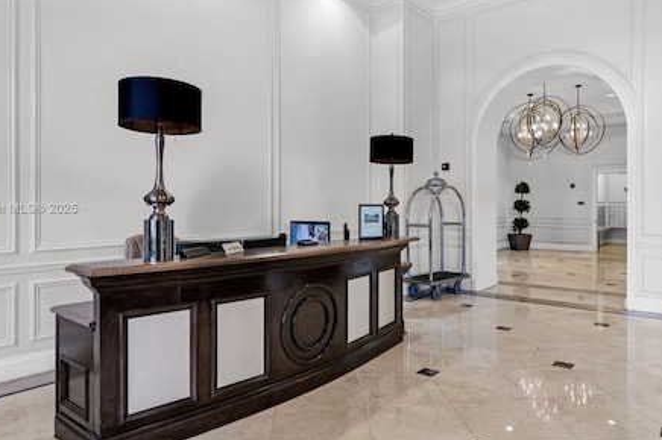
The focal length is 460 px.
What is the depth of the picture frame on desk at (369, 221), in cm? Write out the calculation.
Endpoints: (370, 203), (370, 240)
Actual size ~ 32.5 cm
Size in the image = 240 - 203 = 37 px
Depth = focal length * actual size / size in the image = 460 * 32.5 / 37 = 404.1 cm
